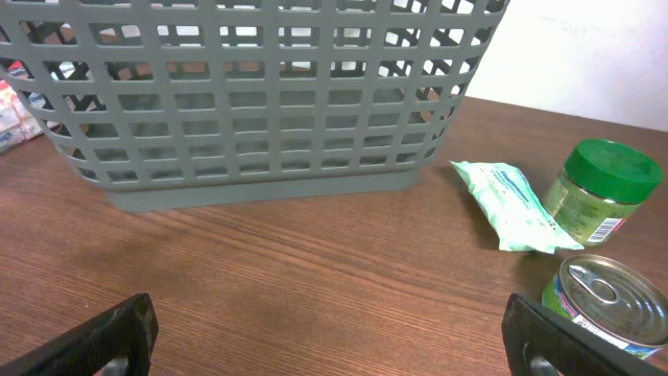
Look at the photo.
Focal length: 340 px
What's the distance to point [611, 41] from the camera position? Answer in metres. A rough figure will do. 0.48 metres.
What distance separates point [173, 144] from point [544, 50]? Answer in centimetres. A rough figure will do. 54 centimetres.
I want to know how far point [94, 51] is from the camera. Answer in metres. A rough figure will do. 0.20 metres.
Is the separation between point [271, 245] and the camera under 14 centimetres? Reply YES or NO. NO.
